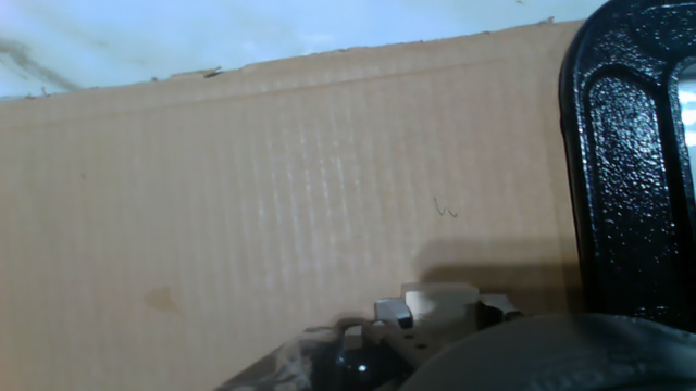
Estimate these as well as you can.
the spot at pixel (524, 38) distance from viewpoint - 23.4 cm
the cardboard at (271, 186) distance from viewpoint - 23.3 cm
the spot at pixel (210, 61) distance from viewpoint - 24.1 cm
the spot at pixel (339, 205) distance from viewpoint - 23.2 cm
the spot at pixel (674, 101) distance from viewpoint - 21.7 cm
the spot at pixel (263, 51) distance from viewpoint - 24.0 cm
